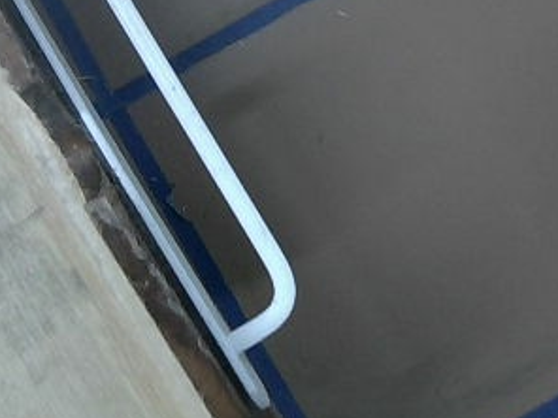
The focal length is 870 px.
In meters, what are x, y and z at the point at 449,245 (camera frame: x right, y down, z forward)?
(0.085, 0.018, 0.431)

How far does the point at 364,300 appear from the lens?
1.432ft

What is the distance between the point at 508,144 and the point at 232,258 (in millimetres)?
150

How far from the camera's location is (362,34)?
1.436 feet

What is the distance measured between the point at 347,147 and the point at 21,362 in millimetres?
187

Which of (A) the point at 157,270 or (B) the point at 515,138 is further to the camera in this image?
(B) the point at 515,138

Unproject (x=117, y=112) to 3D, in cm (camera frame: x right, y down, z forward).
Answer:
(-8.1, -4.9, 45.4)

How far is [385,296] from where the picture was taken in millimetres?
435

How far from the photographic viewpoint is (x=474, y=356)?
42.9 cm

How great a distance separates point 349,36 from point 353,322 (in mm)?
145

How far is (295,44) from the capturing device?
442mm

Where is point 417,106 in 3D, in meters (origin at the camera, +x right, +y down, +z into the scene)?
(0.070, -0.052, 0.434)

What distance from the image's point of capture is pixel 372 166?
1.432 ft

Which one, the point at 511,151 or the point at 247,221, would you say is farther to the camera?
the point at 511,151

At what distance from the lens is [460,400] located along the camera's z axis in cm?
42.9

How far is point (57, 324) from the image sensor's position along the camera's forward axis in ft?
1.116

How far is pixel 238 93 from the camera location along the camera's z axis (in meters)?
0.446

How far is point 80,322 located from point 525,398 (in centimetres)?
22.1

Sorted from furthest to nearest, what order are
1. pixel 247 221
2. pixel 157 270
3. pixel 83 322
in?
1. pixel 83 322
2. pixel 247 221
3. pixel 157 270

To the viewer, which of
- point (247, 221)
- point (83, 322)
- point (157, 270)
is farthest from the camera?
point (83, 322)

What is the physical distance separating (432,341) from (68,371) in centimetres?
18.1

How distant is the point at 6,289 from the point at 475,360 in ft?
0.734

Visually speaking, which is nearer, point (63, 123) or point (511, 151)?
point (63, 123)
